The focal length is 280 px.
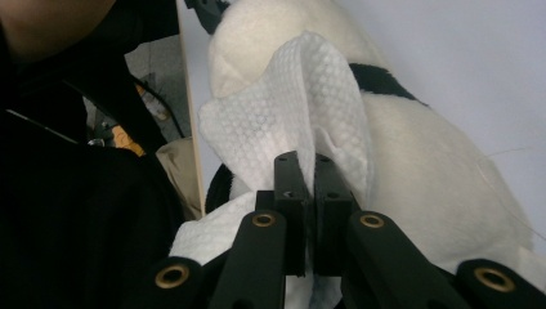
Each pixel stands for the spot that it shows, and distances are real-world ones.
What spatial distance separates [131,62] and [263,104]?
5.758ft

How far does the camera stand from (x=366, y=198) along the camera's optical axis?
9.8 cm

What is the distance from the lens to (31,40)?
0.305 meters

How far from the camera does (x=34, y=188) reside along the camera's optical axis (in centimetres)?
30.5

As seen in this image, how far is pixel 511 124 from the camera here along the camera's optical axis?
216 mm

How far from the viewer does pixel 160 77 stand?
4.813ft

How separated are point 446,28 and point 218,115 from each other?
264 mm

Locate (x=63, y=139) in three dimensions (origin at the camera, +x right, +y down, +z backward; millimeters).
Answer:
(-293, -21, -388)

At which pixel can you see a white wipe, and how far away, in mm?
[290, 122], 113 mm

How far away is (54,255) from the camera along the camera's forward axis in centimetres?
27.5

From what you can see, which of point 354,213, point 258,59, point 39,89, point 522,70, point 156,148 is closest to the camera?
point 354,213

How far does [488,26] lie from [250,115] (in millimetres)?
273

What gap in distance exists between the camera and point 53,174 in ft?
1.086

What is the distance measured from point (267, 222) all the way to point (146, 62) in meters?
1.736

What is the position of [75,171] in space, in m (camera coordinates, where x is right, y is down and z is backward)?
(-0.247, 0.022, -0.348)

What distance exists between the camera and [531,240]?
0.178 meters

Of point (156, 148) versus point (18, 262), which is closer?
point (18, 262)

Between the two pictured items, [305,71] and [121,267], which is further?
[121,267]
